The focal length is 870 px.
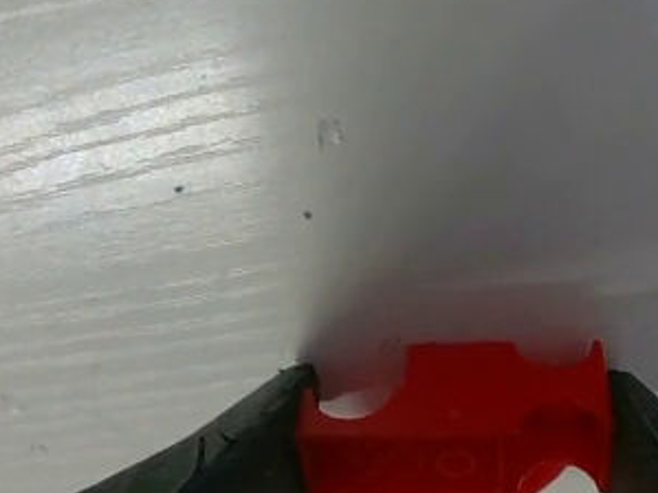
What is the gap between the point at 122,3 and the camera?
0.382 feet

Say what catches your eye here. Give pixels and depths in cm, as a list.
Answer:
- held red brick (461, 430): 12.6 cm

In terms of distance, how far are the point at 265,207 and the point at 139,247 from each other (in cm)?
2.1

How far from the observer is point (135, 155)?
0.129 metres

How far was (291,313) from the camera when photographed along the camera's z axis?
14.3 centimetres

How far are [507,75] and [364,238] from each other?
0.111 feet

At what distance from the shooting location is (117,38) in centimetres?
11.9

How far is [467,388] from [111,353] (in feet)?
0.199

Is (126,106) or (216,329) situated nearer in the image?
(126,106)

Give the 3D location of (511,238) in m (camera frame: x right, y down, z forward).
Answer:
(0.028, -0.001, 0.129)

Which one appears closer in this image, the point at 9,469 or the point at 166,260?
the point at 166,260

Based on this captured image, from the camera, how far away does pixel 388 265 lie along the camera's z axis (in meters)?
0.135

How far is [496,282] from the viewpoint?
0.134m

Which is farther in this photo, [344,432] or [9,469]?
[9,469]

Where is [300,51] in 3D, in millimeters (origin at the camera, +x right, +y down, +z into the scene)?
(-3, -25, 117)

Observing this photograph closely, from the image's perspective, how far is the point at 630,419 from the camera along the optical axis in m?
0.112

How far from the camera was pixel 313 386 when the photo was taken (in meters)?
0.136

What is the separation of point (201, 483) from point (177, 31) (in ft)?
0.188
